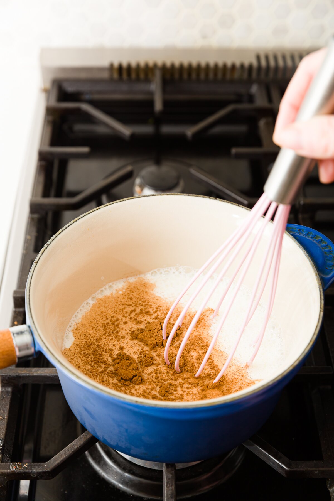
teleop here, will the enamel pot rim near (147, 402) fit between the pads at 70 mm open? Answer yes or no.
no
